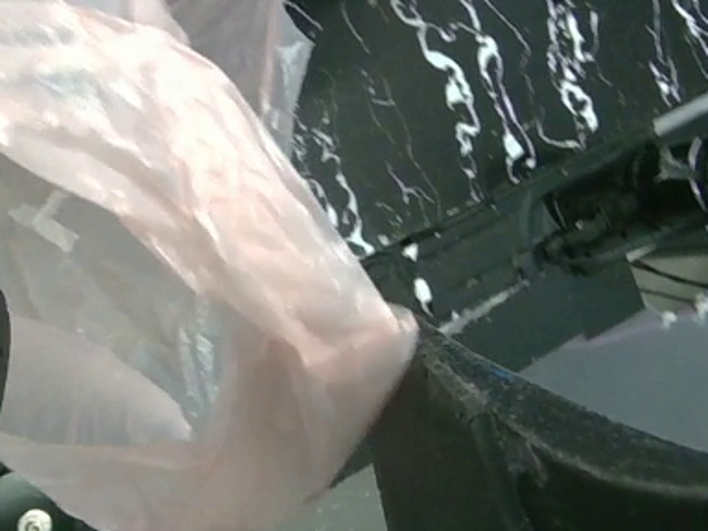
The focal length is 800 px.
far object the spot at (415, 6) vs the spot at (611, 450):
The spot at (415, 6)
far object the spot at (542, 498) vs the spot at (434, 273):
The spot at (434, 273)
the spot at (511, 67) distance from viewpoint:
63.8 cm
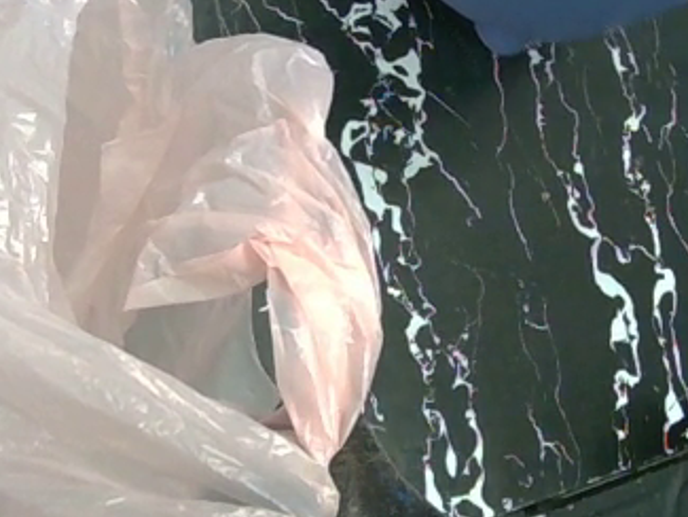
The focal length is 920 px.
the spot at (562, 153) distance from viewpoint:
53.4 cm
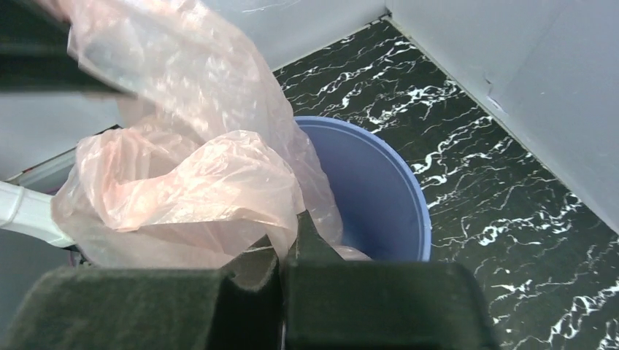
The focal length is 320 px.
the spot at (413, 103) distance from viewpoint:
68.6 cm
